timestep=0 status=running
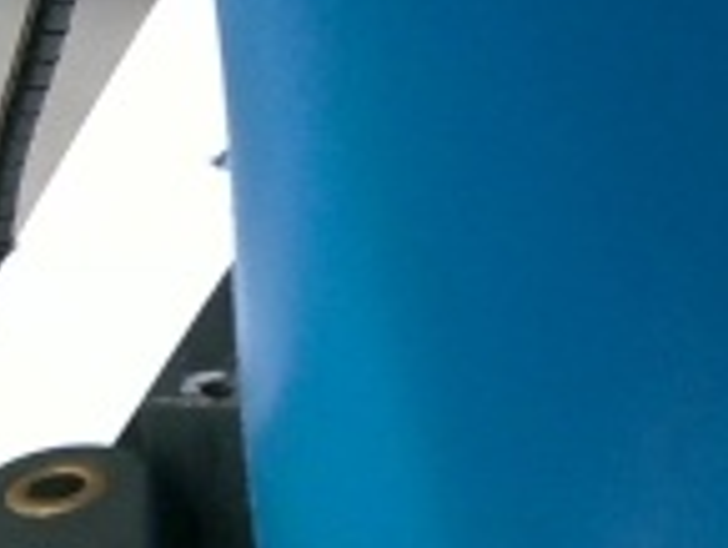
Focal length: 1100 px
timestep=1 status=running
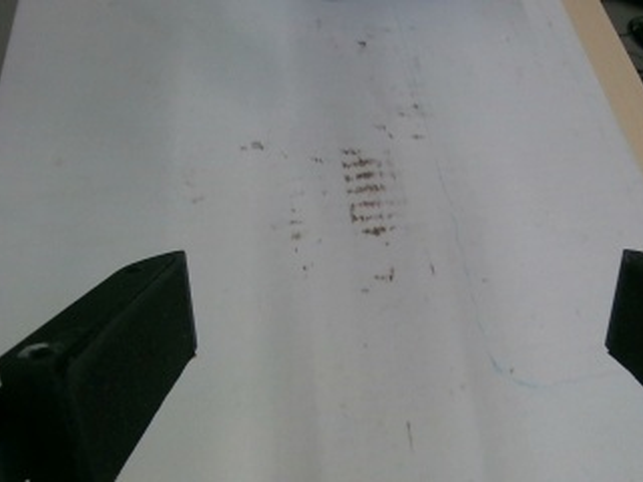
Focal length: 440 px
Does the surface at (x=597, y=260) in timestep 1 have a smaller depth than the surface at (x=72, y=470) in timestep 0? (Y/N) N
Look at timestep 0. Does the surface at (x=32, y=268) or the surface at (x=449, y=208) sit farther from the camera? the surface at (x=32, y=268)
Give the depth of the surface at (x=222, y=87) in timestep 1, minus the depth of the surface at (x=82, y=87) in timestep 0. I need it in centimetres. -142.5 cm
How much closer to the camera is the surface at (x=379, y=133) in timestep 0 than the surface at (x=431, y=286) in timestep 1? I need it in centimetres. 24.6 cm
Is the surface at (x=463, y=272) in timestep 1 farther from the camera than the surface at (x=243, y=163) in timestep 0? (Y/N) Y
